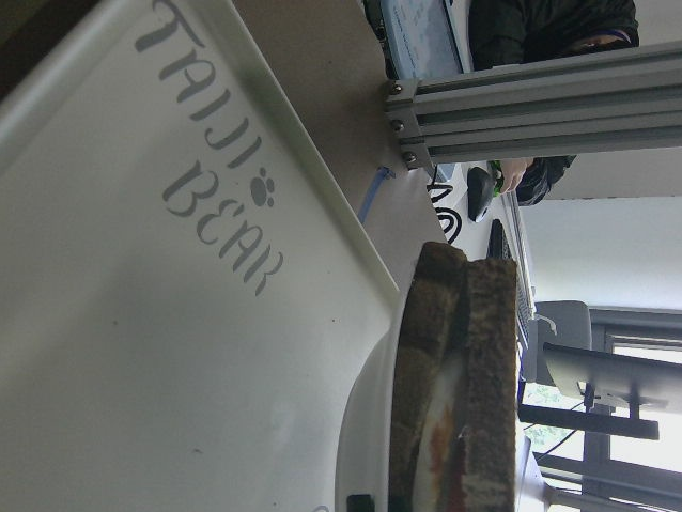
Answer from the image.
camera-to-surface at (x=301, y=112) distance (inches):
11
the surface at (x=350, y=248) depth value (inches):
13
nearer item, the surface at (x=645, y=56) vs the surface at (x=491, y=463):
surface at (x=491, y=463)
the surface at (x=196, y=155) depth (inches):
8
real distance the surface at (x=265, y=182) to the surface at (x=491, y=463) (inches):
7
